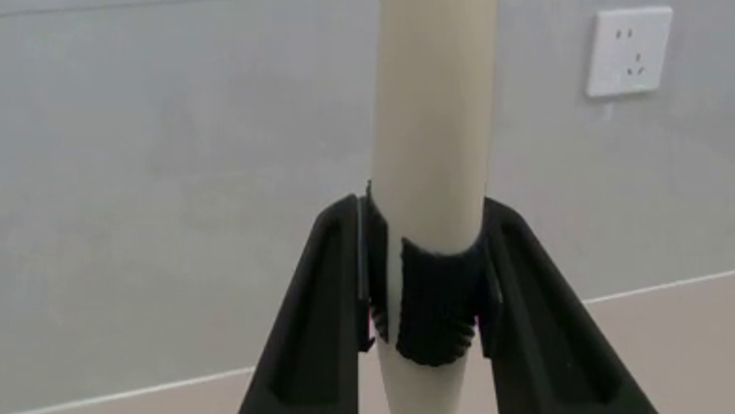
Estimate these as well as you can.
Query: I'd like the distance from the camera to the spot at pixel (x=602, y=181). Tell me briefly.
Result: Its depth is about 26.2 inches.
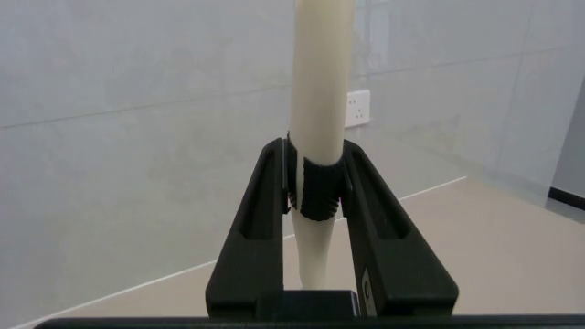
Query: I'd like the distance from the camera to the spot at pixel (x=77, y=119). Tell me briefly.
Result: Its depth is about 19.1 inches.
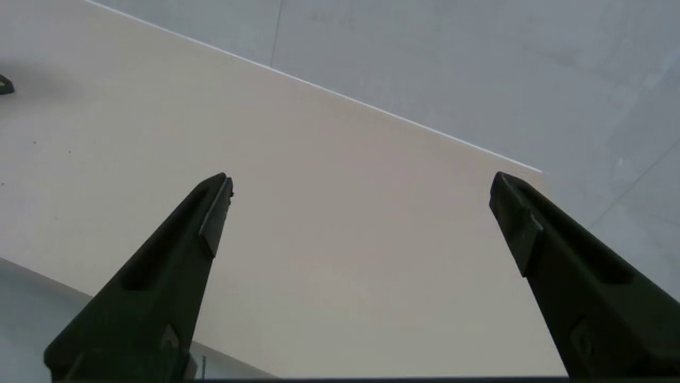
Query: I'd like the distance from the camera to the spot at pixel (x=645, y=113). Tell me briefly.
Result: Its depth is about 23.9 inches.
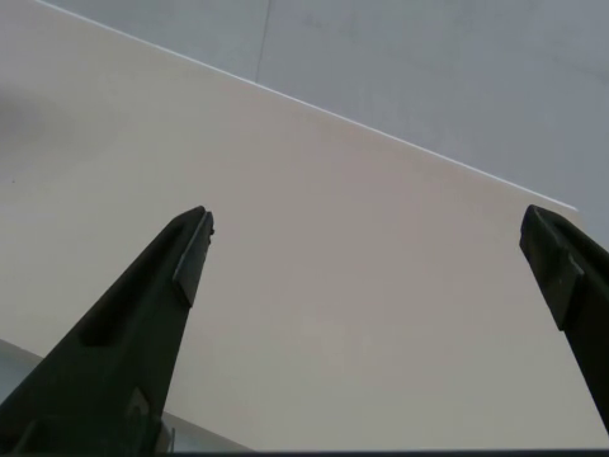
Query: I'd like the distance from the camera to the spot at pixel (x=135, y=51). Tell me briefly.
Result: Its depth is about 22.7 inches.
